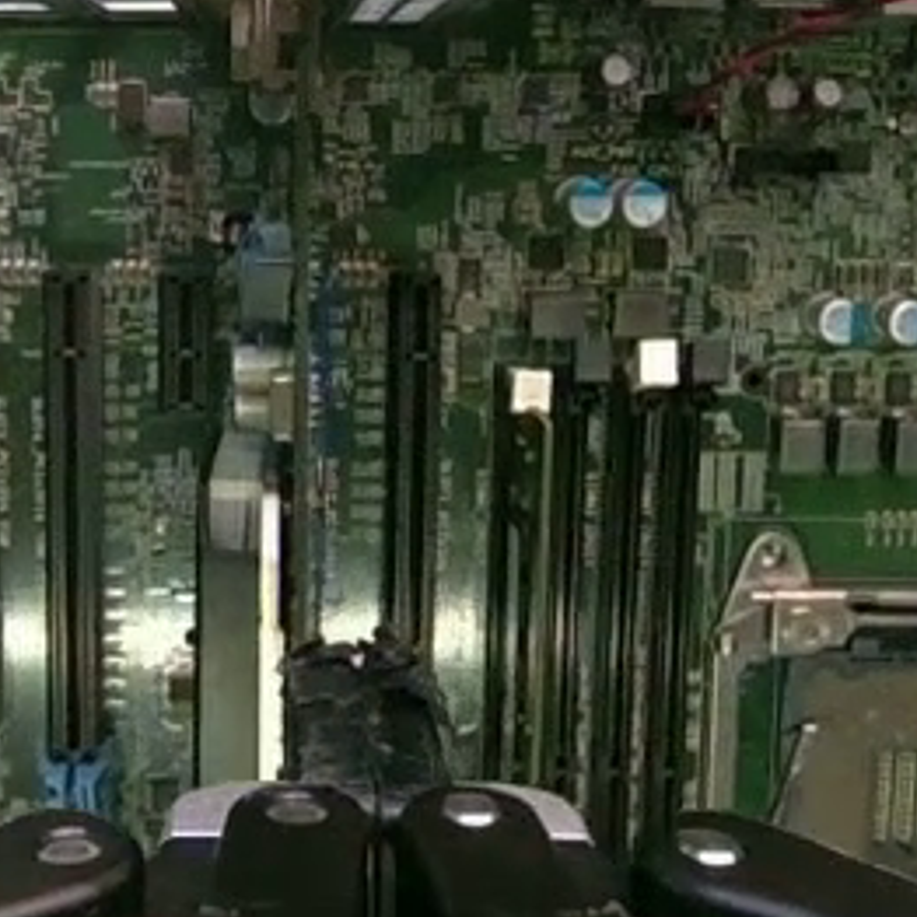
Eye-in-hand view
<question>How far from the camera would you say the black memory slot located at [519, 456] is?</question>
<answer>249 mm</answer>
